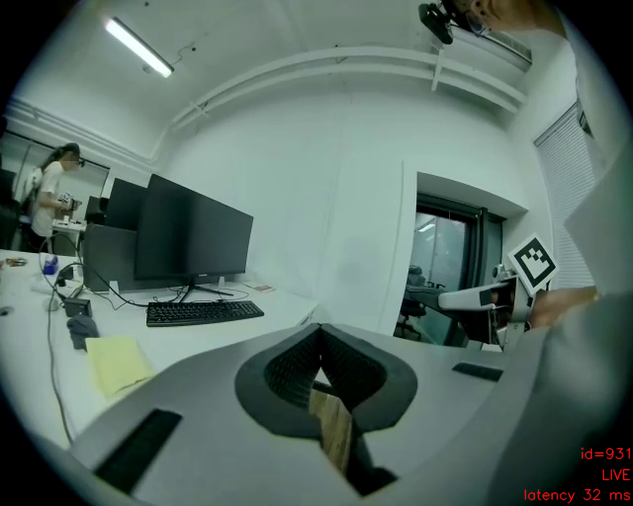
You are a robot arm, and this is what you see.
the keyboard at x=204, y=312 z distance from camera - 44 cm
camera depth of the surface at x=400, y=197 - 90 cm
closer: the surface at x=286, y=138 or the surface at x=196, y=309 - the surface at x=196, y=309
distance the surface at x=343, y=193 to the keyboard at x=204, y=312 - 104 cm
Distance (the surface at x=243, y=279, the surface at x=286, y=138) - 131 cm
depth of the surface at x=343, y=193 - 101 cm
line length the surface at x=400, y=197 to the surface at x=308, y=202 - 65 cm
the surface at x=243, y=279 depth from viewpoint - 101 cm
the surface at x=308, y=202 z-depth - 107 cm
